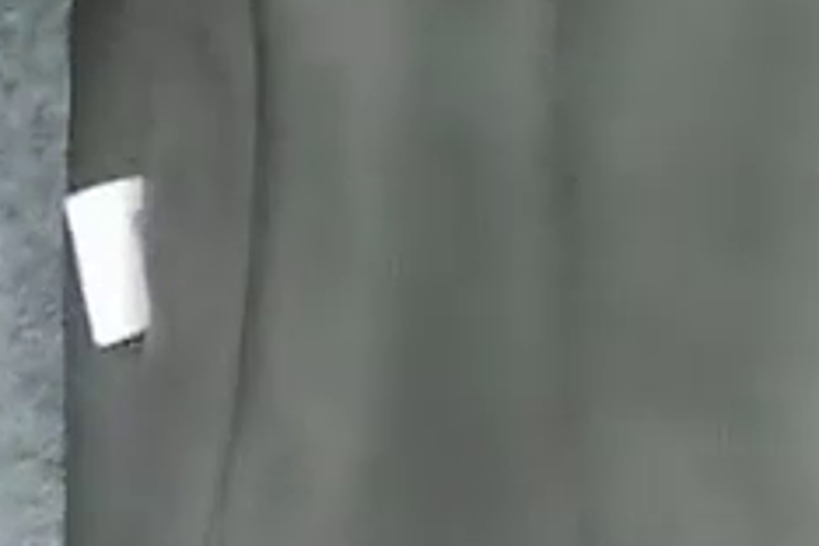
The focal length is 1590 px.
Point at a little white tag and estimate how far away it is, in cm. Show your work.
Location: (110, 260)
Opposite edges: (104, 184), (110, 348)
Size in pixels = sqrt((110 - 104)^2 + (348 - 184)^2) = 164 px
True size ≈ 1.8 cm
Depth = focal length * true size / size in pixels = 1590 * 1.8 / 164 = 17.5 cm
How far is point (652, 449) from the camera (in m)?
0.18
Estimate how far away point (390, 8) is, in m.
0.15
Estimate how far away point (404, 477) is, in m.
0.18
